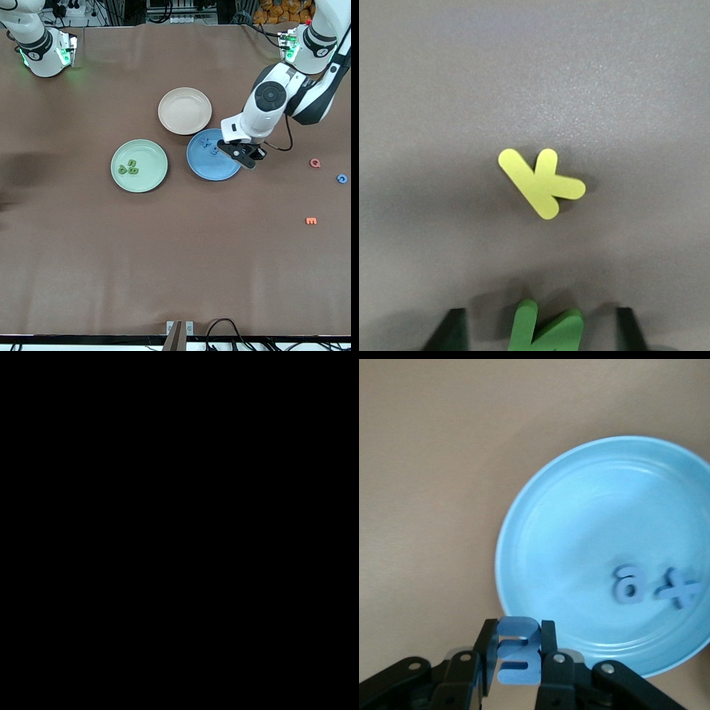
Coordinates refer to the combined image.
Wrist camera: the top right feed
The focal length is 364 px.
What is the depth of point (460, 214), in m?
0.153
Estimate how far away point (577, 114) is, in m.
0.150
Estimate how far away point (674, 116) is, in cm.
15.1
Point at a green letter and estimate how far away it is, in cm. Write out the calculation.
Pixel: (544, 341)
Opposite edges: (511, 334), (578, 349)
Size in the image = sqrt((578 - 511)^2 + (349 - 334)^2) = 69 px
Real size ≈ 2.9 cm
Distance = focal length * real size / size in the image = 364 * 2.9 / 69 = 15.3 cm
